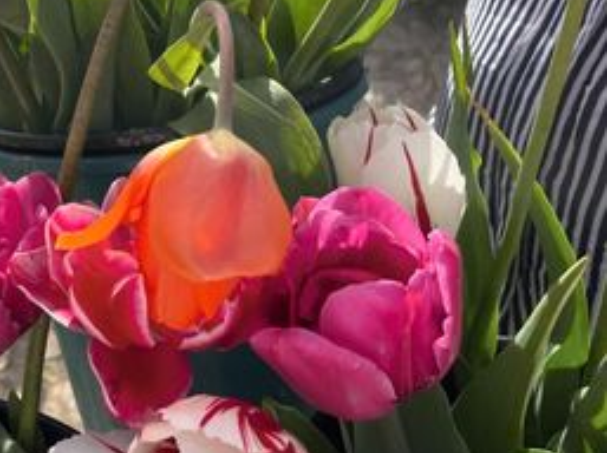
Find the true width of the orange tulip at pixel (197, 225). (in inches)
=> 2 inches
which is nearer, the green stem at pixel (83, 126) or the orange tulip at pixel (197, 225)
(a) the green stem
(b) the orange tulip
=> (b) the orange tulip
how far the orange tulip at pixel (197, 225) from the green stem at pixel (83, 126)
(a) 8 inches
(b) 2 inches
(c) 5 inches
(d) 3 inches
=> (c) 5 inches
